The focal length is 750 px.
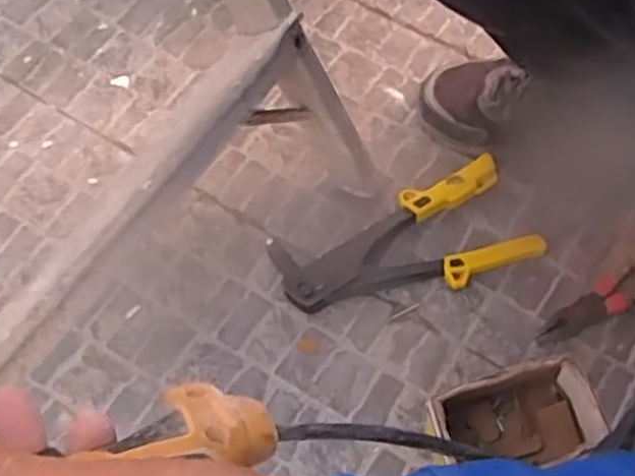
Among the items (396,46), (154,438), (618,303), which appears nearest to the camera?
(154,438)

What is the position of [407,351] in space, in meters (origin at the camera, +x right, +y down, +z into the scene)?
(0.087, 0.109, 0.713)

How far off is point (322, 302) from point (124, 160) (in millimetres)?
272

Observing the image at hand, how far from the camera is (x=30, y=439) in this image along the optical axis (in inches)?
10.42

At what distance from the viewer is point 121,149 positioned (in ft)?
2.729

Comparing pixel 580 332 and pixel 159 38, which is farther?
pixel 159 38

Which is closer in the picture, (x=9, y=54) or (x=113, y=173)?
(x=113, y=173)

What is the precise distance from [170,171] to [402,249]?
257mm

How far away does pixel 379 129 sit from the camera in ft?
2.684

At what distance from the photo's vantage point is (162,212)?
786 mm

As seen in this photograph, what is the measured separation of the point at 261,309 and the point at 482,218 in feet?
0.798

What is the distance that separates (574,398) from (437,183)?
0.264 meters

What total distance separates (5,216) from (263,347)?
11.86 inches

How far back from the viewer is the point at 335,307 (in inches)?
28.97

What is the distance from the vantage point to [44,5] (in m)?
0.919

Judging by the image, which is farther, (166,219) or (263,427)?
(166,219)

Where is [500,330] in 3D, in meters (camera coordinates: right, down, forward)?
(0.178, 0.089, 0.712)

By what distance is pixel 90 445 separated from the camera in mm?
261

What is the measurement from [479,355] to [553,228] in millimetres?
165

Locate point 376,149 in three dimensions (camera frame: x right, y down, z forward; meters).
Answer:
(0.065, -0.096, 0.809)

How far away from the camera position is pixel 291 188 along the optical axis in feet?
2.593

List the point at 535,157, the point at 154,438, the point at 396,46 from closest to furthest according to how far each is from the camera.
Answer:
the point at 154,438
the point at 535,157
the point at 396,46

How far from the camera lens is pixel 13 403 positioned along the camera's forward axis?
27.2 cm
